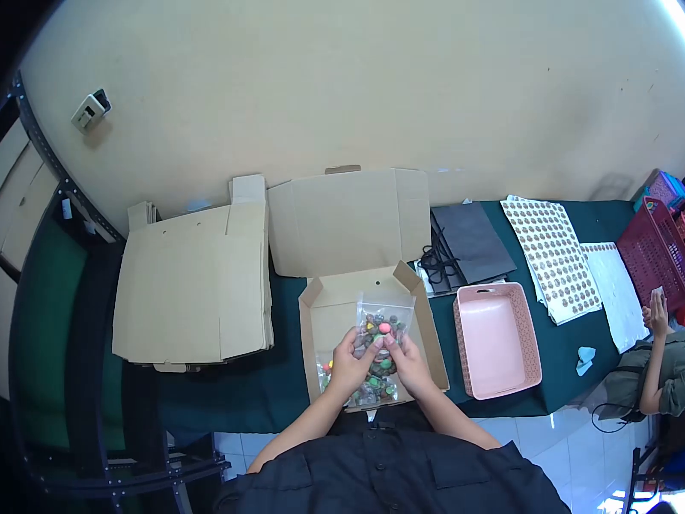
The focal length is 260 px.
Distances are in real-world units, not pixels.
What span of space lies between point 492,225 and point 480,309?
349 mm

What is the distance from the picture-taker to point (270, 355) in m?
0.623

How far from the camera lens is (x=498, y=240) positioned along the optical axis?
0.794 meters

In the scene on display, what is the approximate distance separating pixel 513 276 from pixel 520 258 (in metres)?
0.083

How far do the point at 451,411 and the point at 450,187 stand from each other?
71.7 centimetres

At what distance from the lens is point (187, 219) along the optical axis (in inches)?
25.15

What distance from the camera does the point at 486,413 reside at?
53.5 centimetres

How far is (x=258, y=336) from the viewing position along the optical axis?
0.485 meters

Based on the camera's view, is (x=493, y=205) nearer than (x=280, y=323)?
No

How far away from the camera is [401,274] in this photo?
736 millimetres

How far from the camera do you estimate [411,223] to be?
770 mm

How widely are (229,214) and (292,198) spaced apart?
0.191 m

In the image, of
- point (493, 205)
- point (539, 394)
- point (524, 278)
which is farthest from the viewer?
point (493, 205)

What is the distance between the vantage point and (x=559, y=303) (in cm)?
65.2

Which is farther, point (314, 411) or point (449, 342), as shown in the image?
point (449, 342)

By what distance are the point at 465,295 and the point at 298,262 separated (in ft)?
1.653

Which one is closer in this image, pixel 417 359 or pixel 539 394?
pixel 417 359

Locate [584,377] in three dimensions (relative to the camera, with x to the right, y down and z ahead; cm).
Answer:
(78.7, 40.6, 51.6)

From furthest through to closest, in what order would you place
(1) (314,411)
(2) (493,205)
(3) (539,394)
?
(2) (493,205) → (3) (539,394) → (1) (314,411)

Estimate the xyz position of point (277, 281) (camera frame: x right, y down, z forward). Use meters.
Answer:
(-0.200, 0.074, 0.788)

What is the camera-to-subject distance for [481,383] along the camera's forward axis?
556 mm

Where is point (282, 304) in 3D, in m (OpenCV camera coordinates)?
(-0.173, 0.135, 0.731)

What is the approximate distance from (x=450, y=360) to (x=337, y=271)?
43.0 centimetres
